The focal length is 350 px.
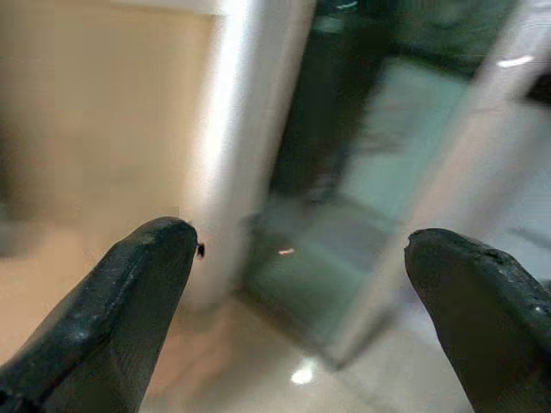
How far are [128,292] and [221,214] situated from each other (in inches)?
29.53

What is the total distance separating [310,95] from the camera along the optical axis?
0.865 meters

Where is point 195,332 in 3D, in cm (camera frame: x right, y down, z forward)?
(-20.6, 33.0, 88.2)

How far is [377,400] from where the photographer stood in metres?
0.857

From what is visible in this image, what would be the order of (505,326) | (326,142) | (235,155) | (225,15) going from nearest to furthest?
(505,326), (225,15), (235,155), (326,142)

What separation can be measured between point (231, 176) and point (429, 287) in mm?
703

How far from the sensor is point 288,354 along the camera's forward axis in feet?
2.944

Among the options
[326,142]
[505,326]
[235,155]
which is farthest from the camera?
[326,142]

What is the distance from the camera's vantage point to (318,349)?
0.911 m

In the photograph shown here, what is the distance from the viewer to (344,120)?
918mm

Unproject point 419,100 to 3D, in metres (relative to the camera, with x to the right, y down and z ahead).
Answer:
(0.345, -0.246, 0.834)

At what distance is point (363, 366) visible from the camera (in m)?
0.926

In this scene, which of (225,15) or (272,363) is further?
(272,363)

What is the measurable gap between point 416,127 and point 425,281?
0.848 meters

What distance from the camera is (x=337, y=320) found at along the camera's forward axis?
3.249 feet

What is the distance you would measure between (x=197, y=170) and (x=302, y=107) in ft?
1.025

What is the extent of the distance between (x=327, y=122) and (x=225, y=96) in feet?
1.096

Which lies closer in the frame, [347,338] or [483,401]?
[483,401]

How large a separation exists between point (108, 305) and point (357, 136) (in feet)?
3.091

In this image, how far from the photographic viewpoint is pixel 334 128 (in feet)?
3.073

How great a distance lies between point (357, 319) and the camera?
0.801 metres

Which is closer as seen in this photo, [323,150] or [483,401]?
[483,401]

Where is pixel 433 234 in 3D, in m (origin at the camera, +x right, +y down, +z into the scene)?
(0.042, 0.008, 0.092)
